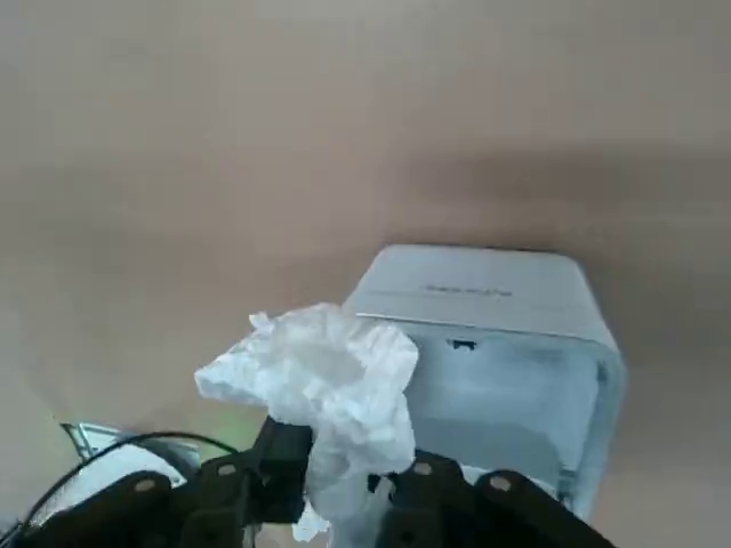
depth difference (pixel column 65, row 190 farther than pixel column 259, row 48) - 0.095 metres
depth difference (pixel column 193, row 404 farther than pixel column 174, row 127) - 0.138 metres
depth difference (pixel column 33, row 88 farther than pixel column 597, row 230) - 0.061 metres
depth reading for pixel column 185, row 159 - 0.343 metres
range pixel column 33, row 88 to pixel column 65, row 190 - 0.082 metres
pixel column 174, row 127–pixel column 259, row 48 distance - 0.094 metres
